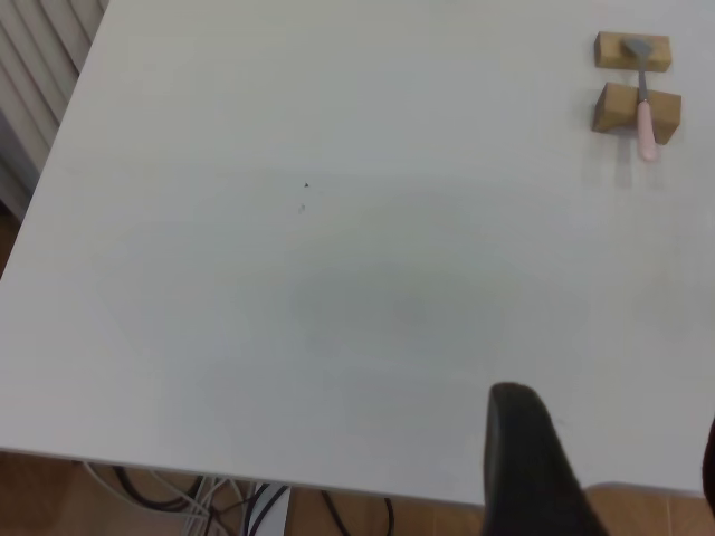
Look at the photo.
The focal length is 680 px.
> Which one's further back, the surface at x=533, y=478 or the spoon seen at x=645, y=111? Tell me briefly.
Looks like the spoon seen at x=645, y=111.
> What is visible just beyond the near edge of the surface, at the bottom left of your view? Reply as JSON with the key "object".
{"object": "cables"}
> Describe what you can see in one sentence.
I see a mostly empty white table with a small pink-handled utensil resting across two wooden blocks at the top right, my dark gripper fingers at the lower right, and cables below the table's near edge.
> Let me know the depth of the surface at x=431, y=256. Tell me briefly.
The camera is 52.4 cm from the surface at x=431, y=256.
> distance from camera to the surface at x=235, y=127? Tell me briefly.
Looks like 57.9 cm.
> please estimate depth for the surface at x=134, y=66
Tell me briefly.
Roughly 60.8 cm from the viewpoint.
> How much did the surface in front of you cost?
I can't tell its price from a photo.
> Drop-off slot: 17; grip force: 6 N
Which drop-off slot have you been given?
Slot 17
